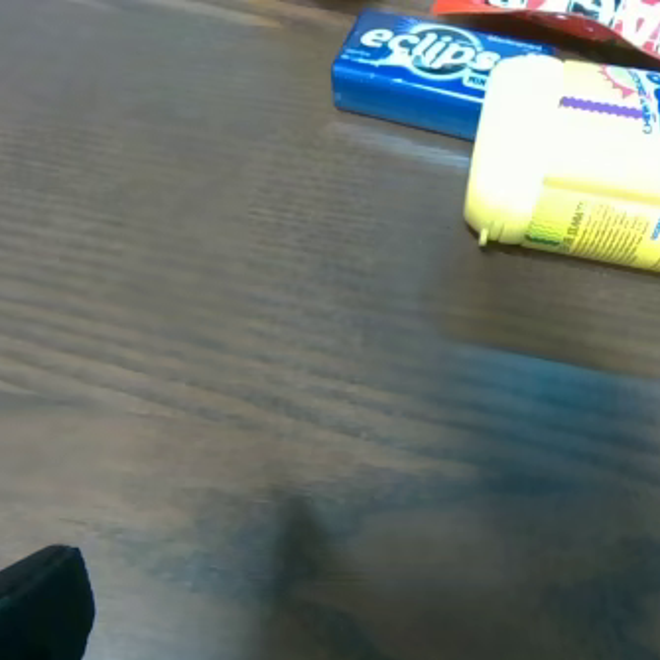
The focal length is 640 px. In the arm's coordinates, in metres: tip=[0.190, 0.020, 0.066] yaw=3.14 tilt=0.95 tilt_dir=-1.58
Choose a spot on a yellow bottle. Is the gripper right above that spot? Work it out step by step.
Yellow bottle: pixel (643, 168)
Going straight down, the gripper lands at: (370, 631)
Gap right in the image ≈ 0.072 m
Gap up in the image ≈ 0.113 m
Image right, in the arm's axes = (cos(yaw), sin(yaw)) = (cos(3.14), sin(3.14)) = (-1.000, 0.002)
Image up, in the arm's axes = (-sin(yaw), cos(yaw)) = (-0.002, -1.000)
Move = gap right × image right + gap up × image up = 0.072 × (-1.000, 0.002) + 0.113 × (-0.002, -1.000) = (-0.072, -0.113) m
New position = tip + move = (0.190, 0.020) + (-0.072, -0.113) = (0.118, -0.093) m
Length of the move = √((-0.072)² + (-0.113)²) = 0.134 m
Lined up (within 0.02 m)? 0.134 ≥ 0.02, so no
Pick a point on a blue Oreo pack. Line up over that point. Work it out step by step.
Blue Oreo pack: pixel (410, 67)
Going straight down, the gripper lands at: (370, 631)
Gap right in the image ≈ 0.011 m
Gap up in the image ≈ 0.185 m
Image right, in the arm's axes = (cos(yaw), sin(yaw)) = (cos(3.14), sin(3.14)) = (-1.000, 0.002)
Image up, in the arm's axes = (-sin(yaw), cos(yaw)) = (-0.002, -1.000)
Move = gap right × image right + gap up × image up = 0.011 × (-1.000, 0.002) + 0.185 × (-0.002, -1.000) = (-0.011, -0.185) m
New position = tip + move = (0.190, 0.020) + (-0.011, -0.185) = (0.179, -0.165) m
Length of the move = √((-0.011)² + (-0.185)²) = 0.185 m
Lined up to begin with (within 0.02 m)? 0.185 ≥ 0.02, so no
